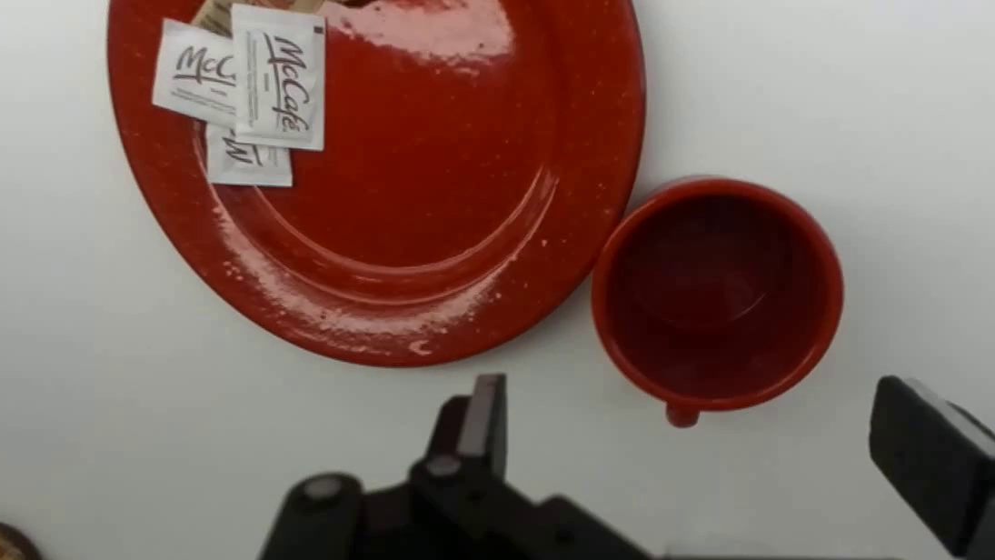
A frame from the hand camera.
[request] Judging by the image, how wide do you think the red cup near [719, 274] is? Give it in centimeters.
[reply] 9.5 centimetres
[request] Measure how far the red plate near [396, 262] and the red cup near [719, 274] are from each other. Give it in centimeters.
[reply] 16.7 centimetres
